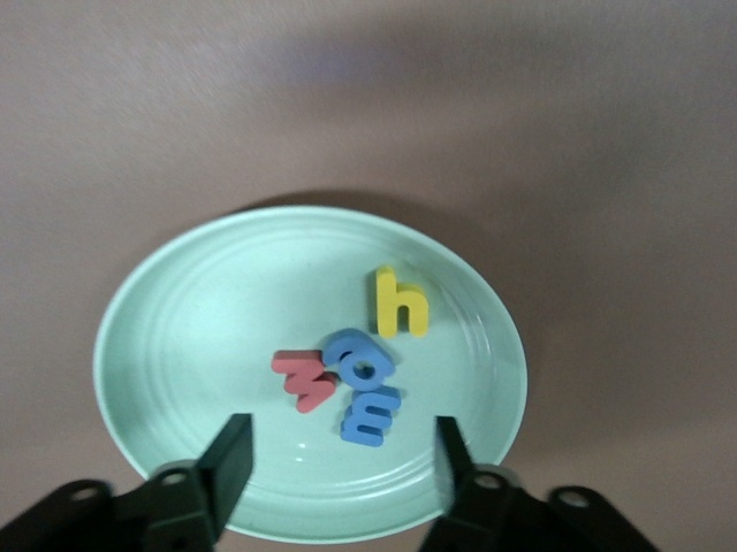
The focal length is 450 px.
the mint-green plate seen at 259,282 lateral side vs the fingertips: Left
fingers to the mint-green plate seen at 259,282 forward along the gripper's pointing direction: 4.6 cm
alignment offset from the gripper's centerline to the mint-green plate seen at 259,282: 4.1 cm left, 5.8 cm up
